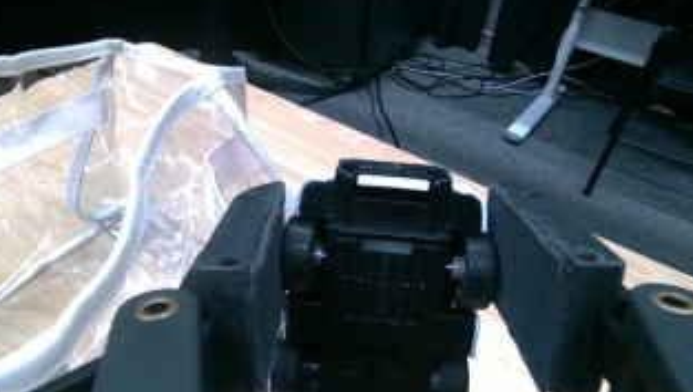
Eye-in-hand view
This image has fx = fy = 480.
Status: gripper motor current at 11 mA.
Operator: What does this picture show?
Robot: The picture shows a black gripper holding a toy car with its underside towards the camera, beside a transparent bag with white edging on a wooden surface.
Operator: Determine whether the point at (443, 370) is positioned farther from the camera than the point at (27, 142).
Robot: No.
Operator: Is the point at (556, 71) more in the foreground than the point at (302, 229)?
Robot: No.
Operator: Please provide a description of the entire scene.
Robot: A black gripper holds a toy car between its two jaws, with the dark underside and wheels of the car facing the camera. A clear plastic bag with white trim rests on a wooden surface to the left. In the background, cables lie on a grey floor near the legs of some furniture.
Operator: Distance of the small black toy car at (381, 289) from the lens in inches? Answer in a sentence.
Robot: In this image, the depth of the small black toy car at (381, 289) is roughly 3.7 inches.
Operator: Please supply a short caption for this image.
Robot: Gripper holding a toy car
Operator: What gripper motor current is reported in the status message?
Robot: The reported gripper motor current is 11 mA.
